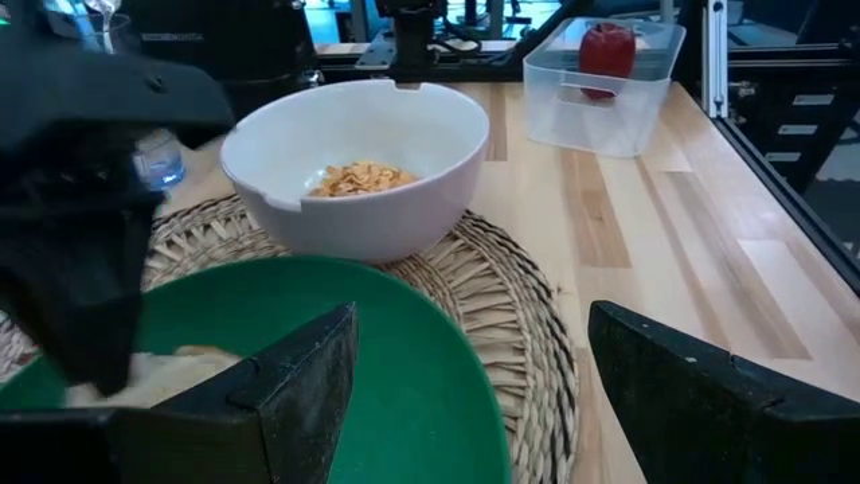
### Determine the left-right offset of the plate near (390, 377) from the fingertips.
1.4 inches to the left

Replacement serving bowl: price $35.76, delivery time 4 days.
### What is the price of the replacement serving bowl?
The replacement serving bowl costs $35.76.

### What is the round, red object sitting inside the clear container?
It is a red apple.

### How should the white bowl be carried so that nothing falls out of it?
Keep it level and move slowly.

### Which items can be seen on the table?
White bowl of flakes, green plate with food, woven placemat, clear plastic bin, red apple.

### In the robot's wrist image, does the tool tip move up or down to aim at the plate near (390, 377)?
down

